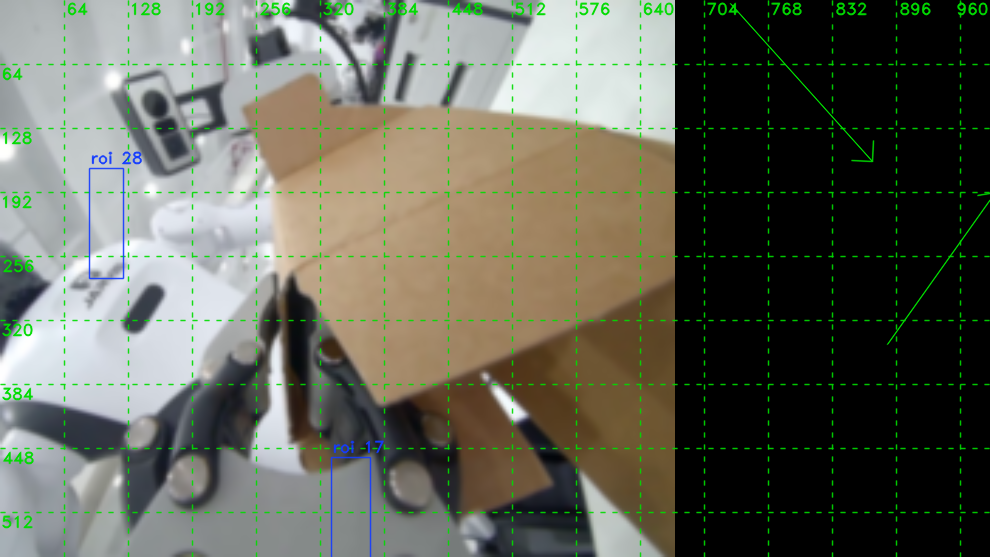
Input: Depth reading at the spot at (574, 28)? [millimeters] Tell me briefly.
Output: Roughly 373 mm.
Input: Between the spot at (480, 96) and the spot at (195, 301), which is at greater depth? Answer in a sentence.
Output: I think the spot at (480, 96).
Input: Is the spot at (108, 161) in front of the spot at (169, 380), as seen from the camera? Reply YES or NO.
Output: NO.
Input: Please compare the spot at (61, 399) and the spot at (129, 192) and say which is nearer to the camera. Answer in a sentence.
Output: The closer one is the spot at (61, 399).
